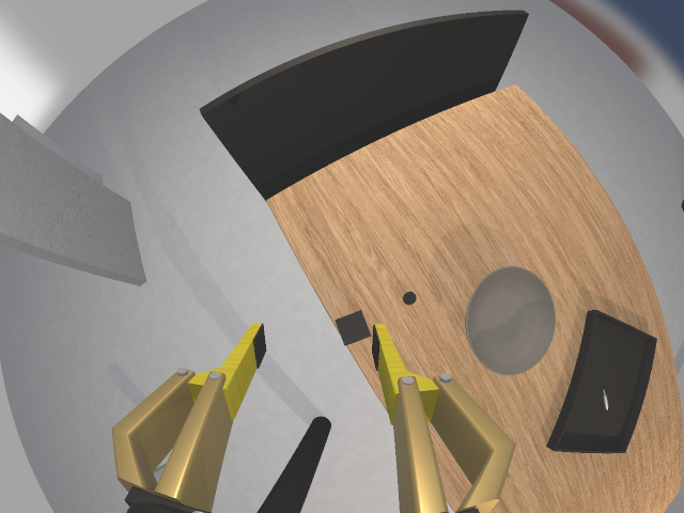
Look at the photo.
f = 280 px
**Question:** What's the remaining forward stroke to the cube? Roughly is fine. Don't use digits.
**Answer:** two hundred sixty millimetres

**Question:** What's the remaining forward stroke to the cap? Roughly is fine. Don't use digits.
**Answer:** three hundred millimetres

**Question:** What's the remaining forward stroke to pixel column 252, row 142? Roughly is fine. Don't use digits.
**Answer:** three hundred sixty-one millimetres

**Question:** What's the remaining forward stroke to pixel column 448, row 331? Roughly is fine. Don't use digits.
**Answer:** two hundred seventy-nine millimetres

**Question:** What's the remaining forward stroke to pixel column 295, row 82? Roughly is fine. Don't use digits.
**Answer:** three hundred three millimetres

